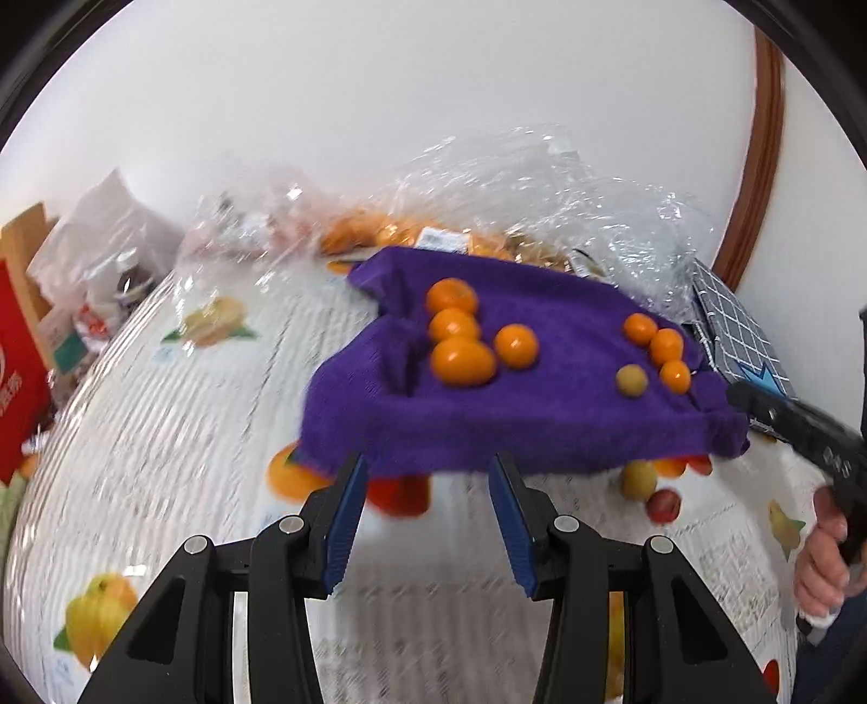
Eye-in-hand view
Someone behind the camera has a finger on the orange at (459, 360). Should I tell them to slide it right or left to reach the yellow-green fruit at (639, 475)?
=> right
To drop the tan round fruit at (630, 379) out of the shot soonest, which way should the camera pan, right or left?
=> left
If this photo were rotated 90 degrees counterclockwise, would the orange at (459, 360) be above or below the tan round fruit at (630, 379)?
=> below
